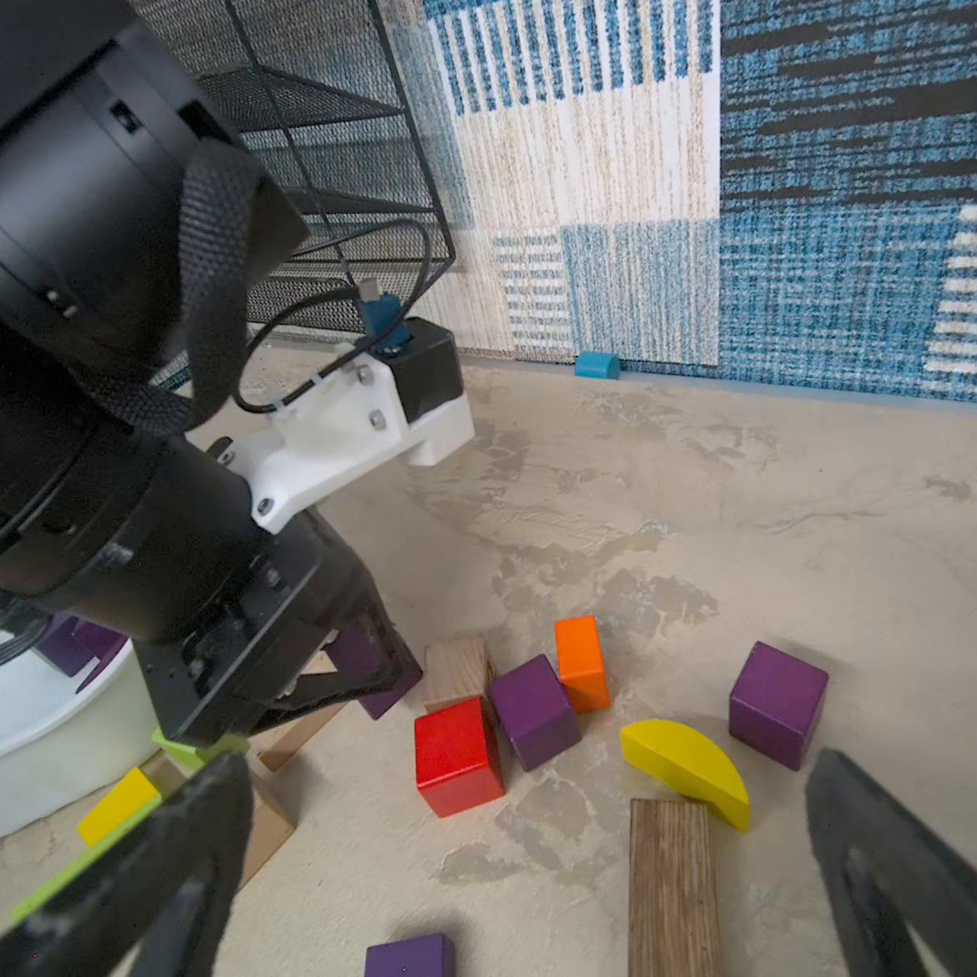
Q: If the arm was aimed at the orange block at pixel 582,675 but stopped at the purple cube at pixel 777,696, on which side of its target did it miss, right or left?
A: Right.
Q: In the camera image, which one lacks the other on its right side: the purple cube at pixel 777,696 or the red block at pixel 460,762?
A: The purple cube.
